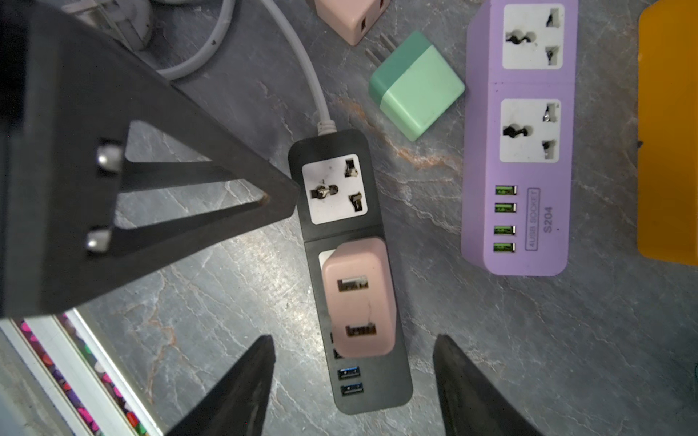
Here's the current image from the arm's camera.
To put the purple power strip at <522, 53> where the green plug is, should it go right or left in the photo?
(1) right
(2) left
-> (2)
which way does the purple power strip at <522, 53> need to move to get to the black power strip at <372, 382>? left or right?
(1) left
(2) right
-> (1)
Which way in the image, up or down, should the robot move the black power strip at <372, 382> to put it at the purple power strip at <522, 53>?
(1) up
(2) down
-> (1)
